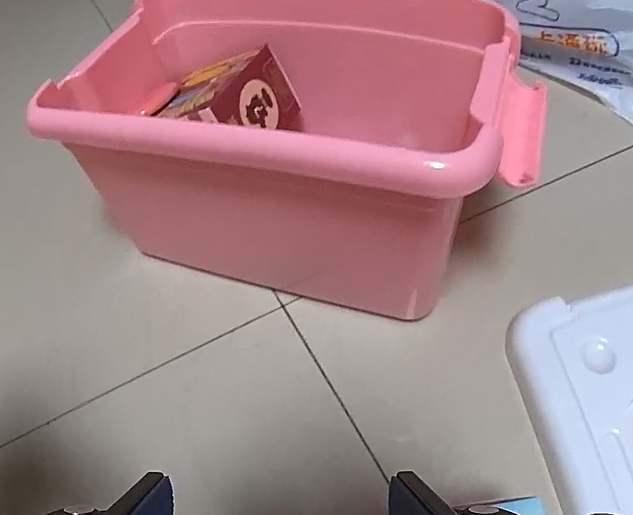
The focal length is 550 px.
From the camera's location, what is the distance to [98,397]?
1.148ft

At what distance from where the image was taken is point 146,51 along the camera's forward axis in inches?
15.35

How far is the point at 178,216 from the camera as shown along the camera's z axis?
0.349 meters

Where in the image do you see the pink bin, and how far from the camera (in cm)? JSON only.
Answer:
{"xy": [279, 205], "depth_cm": 29.9}

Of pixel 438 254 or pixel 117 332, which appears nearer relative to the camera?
pixel 438 254

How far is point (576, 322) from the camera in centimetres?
33.6

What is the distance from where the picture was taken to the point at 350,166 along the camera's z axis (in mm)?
238

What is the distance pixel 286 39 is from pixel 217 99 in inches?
3.91

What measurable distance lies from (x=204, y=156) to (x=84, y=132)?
78mm

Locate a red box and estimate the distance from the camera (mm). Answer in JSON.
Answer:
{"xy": [249, 94], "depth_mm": 375}

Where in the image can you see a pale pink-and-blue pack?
(521, 507)

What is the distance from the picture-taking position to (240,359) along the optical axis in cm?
36.0

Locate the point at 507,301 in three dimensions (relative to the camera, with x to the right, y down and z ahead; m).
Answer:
(0.133, 0.028, 0.371)

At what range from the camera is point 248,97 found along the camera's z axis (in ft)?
1.227

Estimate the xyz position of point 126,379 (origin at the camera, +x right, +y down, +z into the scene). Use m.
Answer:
(-0.130, 0.081, 0.357)

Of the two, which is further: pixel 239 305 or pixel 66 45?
pixel 66 45

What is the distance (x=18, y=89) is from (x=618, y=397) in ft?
2.436

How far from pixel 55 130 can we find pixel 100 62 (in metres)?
0.085

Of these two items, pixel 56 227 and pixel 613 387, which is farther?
pixel 56 227

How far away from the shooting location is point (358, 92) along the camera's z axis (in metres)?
0.419
